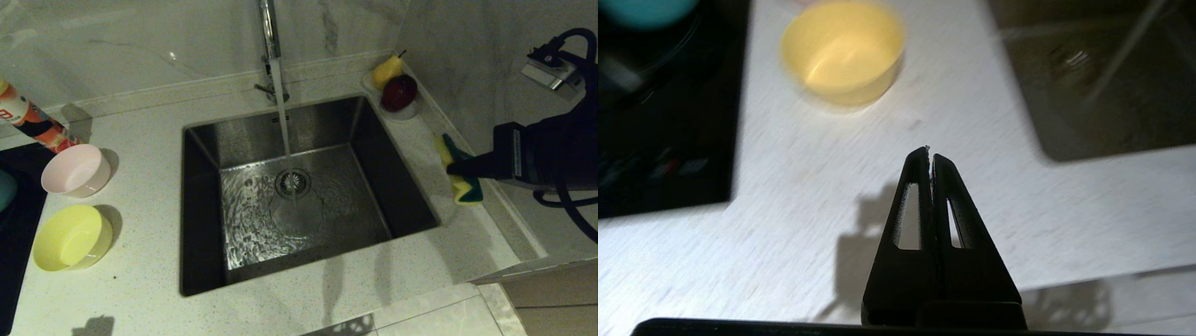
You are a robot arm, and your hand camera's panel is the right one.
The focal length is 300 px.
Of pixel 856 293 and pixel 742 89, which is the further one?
pixel 742 89

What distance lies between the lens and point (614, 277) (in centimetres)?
27.2

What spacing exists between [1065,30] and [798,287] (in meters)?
0.403

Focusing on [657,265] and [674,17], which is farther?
[674,17]

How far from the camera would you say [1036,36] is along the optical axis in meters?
0.365

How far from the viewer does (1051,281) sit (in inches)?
9.81

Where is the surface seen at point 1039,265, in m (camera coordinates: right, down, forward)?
(0.118, 0.079, 0.255)

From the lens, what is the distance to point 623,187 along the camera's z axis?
30.4cm

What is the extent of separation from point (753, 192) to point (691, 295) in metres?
0.102

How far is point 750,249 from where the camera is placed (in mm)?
277

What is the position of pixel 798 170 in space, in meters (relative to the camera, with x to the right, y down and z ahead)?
(-0.102, -0.001, 0.311)

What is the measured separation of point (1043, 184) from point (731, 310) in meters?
0.297

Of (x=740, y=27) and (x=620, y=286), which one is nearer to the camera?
(x=620, y=286)

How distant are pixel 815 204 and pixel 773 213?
41mm

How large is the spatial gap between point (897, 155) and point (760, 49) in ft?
0.770

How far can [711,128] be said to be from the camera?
327 millimetres

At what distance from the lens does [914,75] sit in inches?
13.91

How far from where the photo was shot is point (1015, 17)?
380 millimetres

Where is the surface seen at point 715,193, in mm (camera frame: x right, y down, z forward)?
(-177, 22, 292)

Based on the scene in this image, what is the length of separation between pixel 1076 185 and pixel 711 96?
395mm

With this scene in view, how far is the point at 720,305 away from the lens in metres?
0.256
